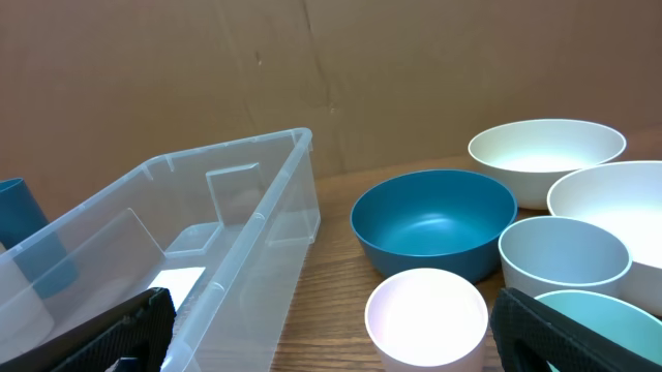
Q1. Tell me how far into the scene pixel <403, 142> sits, measured from the camera.
A1. 60.1cm

Q2. From the camera, how far is pixel <187, 194>?
A2. 54.5cm

Q3. depth of pixel <134, 304>
A3. 8.0cm

Q4. how far away is pixel <454, 215> from the camera in this shot
A4. 41.4cm

Q5. Which one is more distant from the lens: pixel <402, 160> or pixel <238, 346>?
A5. pixel <402, 160>

Q6. Quick one: depth of pixel <287, 324>?
A6. 33.9cm

